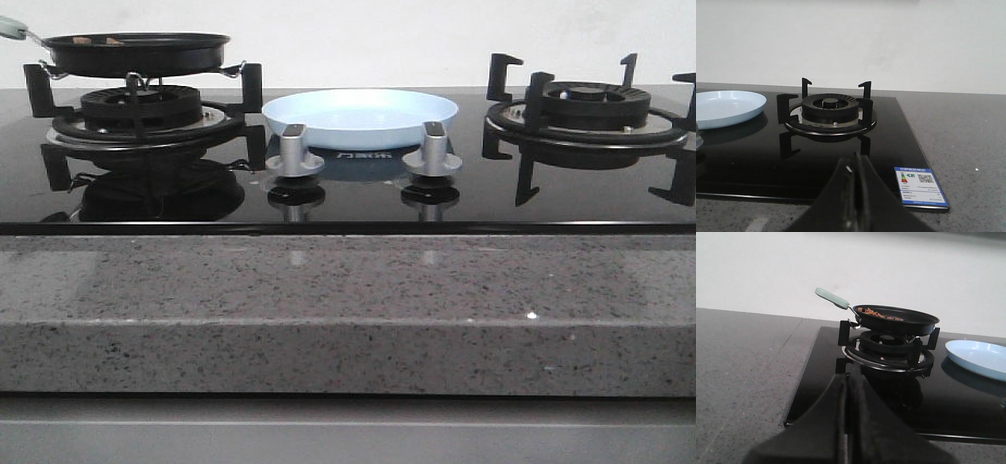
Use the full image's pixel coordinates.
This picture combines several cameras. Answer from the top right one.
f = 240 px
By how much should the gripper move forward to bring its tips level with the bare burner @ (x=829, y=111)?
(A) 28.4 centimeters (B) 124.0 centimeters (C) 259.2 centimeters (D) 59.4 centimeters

A

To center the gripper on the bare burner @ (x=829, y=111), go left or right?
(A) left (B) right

A

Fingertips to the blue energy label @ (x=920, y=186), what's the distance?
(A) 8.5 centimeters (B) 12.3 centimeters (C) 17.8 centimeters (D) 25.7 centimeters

C

